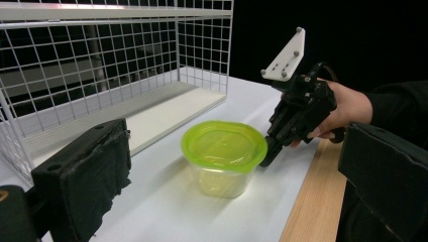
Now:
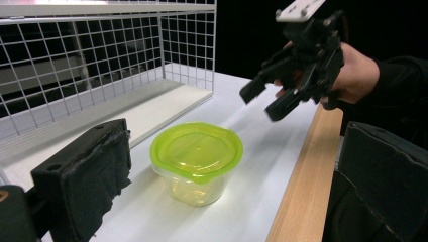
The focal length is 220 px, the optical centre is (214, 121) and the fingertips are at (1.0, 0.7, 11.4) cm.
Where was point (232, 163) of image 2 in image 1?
[256, 159]
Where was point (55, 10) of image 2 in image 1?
[81, 14]
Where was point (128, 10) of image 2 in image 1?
[148, 15]
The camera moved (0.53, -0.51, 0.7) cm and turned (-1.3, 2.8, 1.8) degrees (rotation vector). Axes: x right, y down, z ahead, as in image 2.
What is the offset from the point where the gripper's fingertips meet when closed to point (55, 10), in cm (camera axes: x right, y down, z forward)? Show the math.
Same point in image 1: (81, 14)
Lens distortion: small
Without the rotation = (81, 14) rotated by (1.3, -2.8, -1.8) degrees = (61, 9)
Parallax in x = 61 - 55 = 6 px, too small to triangulate
Estimated depth ~ 20.5 cm
Right of the camera ~ -15.0 cm
Down from the camera ~ -10.5 cm
Offset = (right, down, depth) - fingertips = (-15.0, -10.5, 20.5) - (1.0, 0.7, 11.4) = (-16.0, -11.2, 9.1) cm
Between the fingers? no
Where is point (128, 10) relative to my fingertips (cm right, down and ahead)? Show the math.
Same point in image 1: (148, 15)
Lens distortion: small
Without the rotation = (148, 15) rotated by (1.3, -2.8, -1.8) degrees = (132, 9)
Parallax in x = 132 - 128 = 4 px, too small to triangulate
Estimated depth ~ 27.3 cm
Right of the camera = (x - centre x) * depth / focal length = (128 - 214) * 27.3 / 220 = -10.7 cm
Down from the camera = (y - centre y) * depth / focal length = (10 - 121) * 27.3 / 220 = -13.8 cm
Offset = (right, down, depth) - fingertips = (-10.7, -13.8, 27.3) - (1.0, 0.7, 11.4) = (-11.7, -14.5, 15.9) cm
Between the fingers? no
